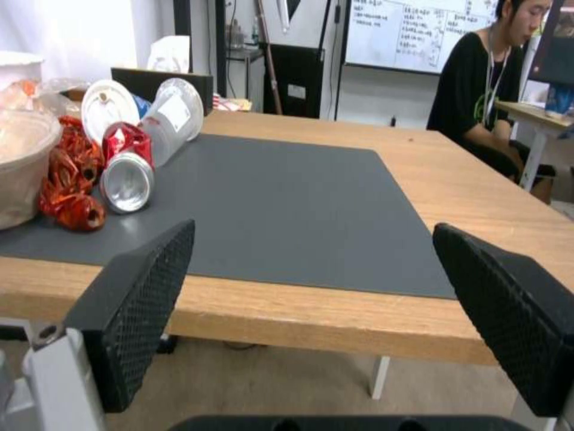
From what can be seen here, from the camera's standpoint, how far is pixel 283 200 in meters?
0.384

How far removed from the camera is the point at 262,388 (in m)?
1.039

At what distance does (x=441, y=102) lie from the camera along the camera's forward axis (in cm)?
168.1

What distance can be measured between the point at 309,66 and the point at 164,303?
270.1cm

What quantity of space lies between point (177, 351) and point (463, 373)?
1127 mm

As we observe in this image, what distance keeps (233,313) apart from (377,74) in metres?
2.812

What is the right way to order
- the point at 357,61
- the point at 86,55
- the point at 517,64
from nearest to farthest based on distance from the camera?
the point at 86,55 < the point at 517,64 < the point at 357,61

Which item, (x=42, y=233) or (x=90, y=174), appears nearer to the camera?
(x=42, y=233)

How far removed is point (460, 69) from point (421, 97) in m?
1.244

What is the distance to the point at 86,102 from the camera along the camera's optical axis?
43.5 centimetres

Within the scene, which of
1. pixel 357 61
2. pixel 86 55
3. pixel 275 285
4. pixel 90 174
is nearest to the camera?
pixel 275 285

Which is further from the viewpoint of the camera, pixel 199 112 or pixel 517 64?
pixel 517 64

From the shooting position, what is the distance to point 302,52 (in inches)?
100.38

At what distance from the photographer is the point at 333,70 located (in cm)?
261.0

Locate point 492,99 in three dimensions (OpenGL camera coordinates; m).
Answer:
(1.119, 0.480, -1.581)

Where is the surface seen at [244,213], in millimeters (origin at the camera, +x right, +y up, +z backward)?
(-54, 2, -350)

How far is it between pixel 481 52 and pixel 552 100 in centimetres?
51.5

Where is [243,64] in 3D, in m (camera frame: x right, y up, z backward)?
(-0.278, 0.688, -1.760)

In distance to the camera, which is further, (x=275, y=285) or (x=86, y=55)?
(x=86, y=55)

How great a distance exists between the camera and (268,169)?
47.3cm

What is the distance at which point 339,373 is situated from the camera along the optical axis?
1.111 metres

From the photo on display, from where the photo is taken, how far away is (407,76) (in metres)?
2.687

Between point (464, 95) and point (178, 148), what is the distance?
1645 mm
